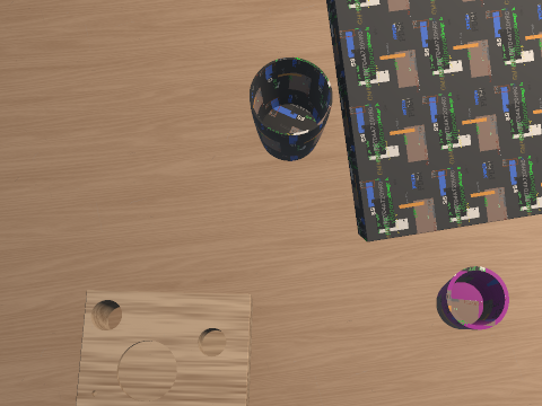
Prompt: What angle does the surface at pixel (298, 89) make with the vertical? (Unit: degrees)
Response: 5°

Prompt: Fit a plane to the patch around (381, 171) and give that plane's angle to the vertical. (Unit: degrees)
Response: 70°

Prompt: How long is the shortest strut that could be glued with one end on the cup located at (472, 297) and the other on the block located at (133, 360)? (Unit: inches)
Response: 6.1 in

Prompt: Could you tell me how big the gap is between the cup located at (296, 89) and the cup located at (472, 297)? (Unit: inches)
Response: 6.3 in

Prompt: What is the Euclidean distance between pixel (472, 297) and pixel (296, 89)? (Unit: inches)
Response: 9.4 in

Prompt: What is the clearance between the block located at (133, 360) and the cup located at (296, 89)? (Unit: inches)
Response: 4.9 in

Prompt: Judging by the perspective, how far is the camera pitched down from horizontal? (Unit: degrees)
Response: 76°

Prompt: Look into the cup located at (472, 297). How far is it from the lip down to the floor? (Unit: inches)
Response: 2.0 in

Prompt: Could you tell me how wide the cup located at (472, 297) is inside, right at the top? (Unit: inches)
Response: 1.7 in

